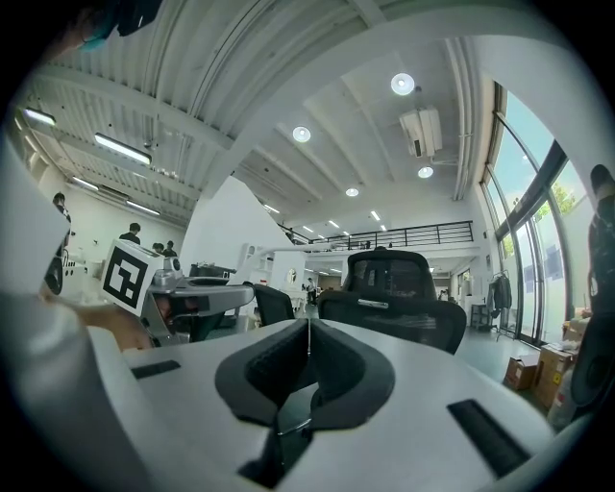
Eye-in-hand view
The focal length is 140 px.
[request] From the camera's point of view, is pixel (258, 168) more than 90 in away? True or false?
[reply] true
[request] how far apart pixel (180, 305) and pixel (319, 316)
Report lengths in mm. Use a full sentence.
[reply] Measured in 3D, the distance from pixel (180, 305) to pixel (319, 316) is 556 mm.
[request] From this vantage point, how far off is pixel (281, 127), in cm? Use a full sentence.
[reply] Pixel (281, 127) lies at roughly 360.7 cm from the camera.
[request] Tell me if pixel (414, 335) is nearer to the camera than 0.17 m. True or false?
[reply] false
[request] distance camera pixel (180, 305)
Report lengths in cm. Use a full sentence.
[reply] From the lens, pixel (180, 305) is about 13.0 cm away.
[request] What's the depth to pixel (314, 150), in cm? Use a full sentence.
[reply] Along the camera's viewing axis, pixel (314, 150) is 445.9 cm out.
